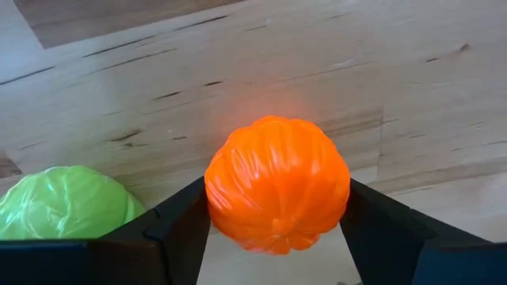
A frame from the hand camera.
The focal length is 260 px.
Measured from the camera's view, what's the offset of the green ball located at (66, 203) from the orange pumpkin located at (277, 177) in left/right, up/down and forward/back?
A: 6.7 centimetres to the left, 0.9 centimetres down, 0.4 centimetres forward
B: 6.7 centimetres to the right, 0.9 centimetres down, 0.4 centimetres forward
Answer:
A
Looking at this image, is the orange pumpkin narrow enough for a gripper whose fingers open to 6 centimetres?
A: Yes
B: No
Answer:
A
